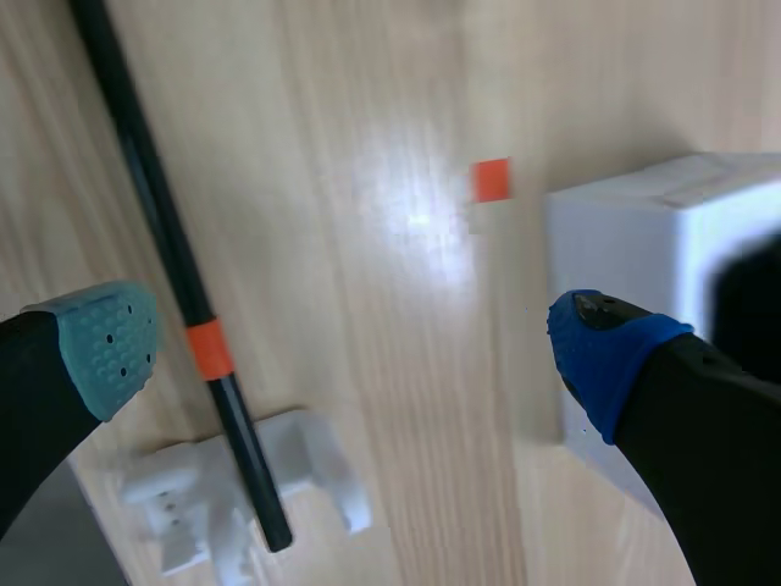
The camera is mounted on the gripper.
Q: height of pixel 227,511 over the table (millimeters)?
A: 40 mm
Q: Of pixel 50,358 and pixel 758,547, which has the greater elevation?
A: pixel 758,547
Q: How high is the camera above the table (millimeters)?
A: 200 mm
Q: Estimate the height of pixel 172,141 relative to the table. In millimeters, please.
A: 0 mm
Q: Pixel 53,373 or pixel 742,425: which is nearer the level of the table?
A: pixel 53,373
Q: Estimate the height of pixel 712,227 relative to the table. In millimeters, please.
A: 78 mm
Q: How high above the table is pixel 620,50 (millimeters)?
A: 0 mm
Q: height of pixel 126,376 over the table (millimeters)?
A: 96 mm
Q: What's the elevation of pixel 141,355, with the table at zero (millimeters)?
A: 92 mm
